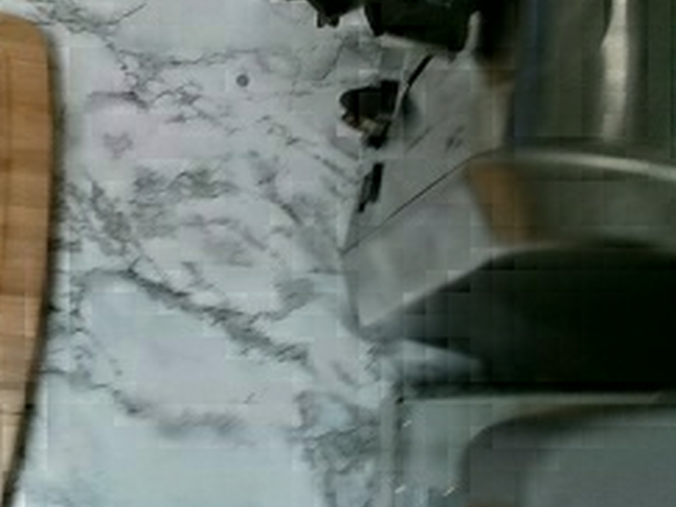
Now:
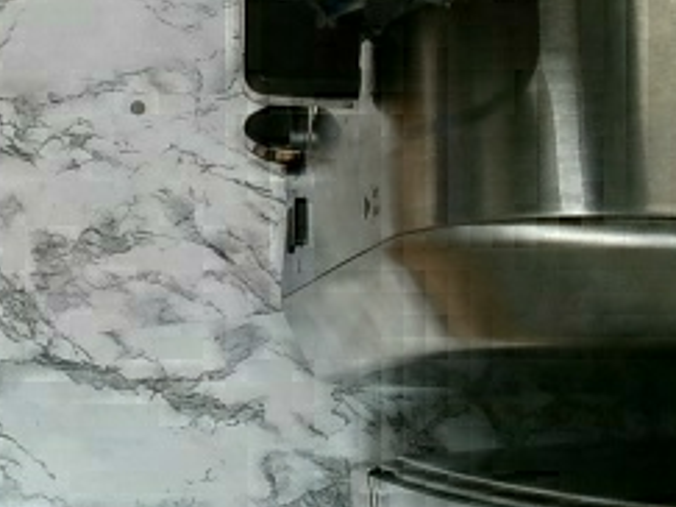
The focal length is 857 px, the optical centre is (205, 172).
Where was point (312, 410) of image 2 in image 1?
[349, 363]
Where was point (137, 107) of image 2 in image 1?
[242, 80]
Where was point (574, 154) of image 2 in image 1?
[623, 104]
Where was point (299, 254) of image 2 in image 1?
[369, 209]
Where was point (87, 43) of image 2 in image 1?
[209, 20]
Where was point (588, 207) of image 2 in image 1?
[628, 143]
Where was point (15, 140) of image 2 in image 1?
[135, 89]
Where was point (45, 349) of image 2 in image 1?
[131, 266]
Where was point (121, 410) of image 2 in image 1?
[185, 329]
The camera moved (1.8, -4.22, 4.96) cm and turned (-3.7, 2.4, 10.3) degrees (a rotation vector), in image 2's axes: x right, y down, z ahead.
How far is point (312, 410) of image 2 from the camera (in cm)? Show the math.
Match in image 1: (349, 363)
Lens distortion: small
Without the rotation = (349, 363) rotated by (3.7, -2.4, -10.3) degrees = (337, 280)
Shift in y = 280 − 410 = -130 px
Pixels from centre = 280 − 172 = 108 px
Depth = (focal length × move down − pixels from centre × move ahead) ÷ shift = (857 × (-4.22) − 108 × 4.96) ÷ (-130) = (-3616.54 − 535.68) ÷ (-130) = -4152.22 ÷ (-130) = 31.9 cm
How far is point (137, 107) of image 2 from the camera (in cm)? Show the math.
Match in image 1: (242, 80)
Lens distortion: small
Without the rotation = (242, 80) rotated by (3.7, -2.4, -10.3) degrees = (184, 22)
Shift in y = 22 − 107 = -85 px
Pixels from centre = 22 − 172 = -150 px
Depth = (focal length × move down − pixels from centre × move ahead) ÷ shift = (857 × (-4.22) − (-150) × 4.96) ÷ (-85) = (-3616.54 − (-744)) ÷ (-85) = -2872.54 ÷ (-85) = 33.8 cm
